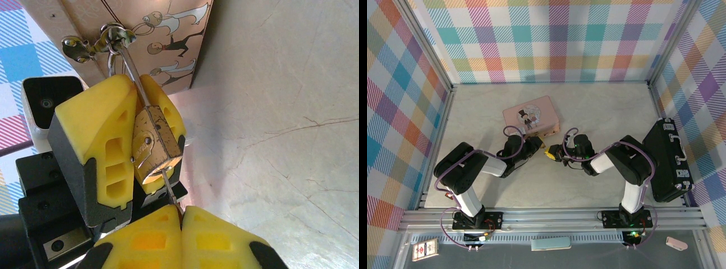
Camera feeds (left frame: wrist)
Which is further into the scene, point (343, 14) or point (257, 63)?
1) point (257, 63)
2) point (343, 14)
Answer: 1
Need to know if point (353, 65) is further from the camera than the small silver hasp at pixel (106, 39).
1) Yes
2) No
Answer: 2
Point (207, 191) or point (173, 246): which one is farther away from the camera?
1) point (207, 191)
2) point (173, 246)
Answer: 1
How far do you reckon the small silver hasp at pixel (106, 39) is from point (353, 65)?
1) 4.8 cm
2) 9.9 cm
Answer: 2
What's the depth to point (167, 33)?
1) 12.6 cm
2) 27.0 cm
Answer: 1
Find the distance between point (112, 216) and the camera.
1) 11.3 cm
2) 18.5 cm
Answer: 1
